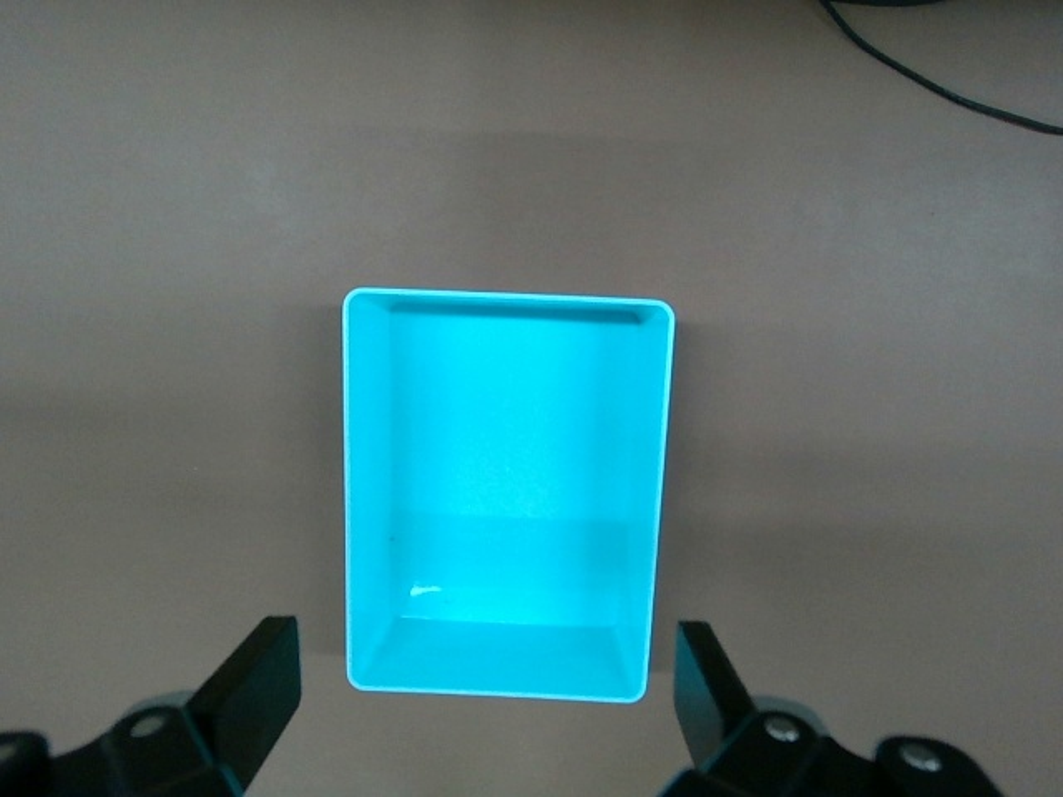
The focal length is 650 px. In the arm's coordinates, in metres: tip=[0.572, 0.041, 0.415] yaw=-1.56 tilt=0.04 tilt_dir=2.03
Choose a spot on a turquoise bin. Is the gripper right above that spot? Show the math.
Turquoise bin: at (507, 414)
Going straight down, the gripper lands at: (534, 409)
Offset right in the image ≈ -0.024 m
Offset up in the image ≈ -0.004 m
Image right, in the arm's axes = (cos(yaw), sin(yaw)) = (cos(-1.56), sin(-1.56)) = (0.011, -1.000)
Image up, in the arm's axes = (-sin(yaw), cos(yaw)) = (1.000, 0.011)
Move = offset right × image right + offset up × image up = -0.024 × (0.011, -1.000) + (-0.004) × (1.000, 0.011) = (-0.004, 0.024) m
Target = tip + move = (0.572, 0.041) + (-0.004, 0.024) = (0.568, 0.065) m
Distance to move = √((-0.004)² + 0.024²) = 0.024 m
Lined up (within 0.02 m)? 0.024 ≥ 0.02, so no
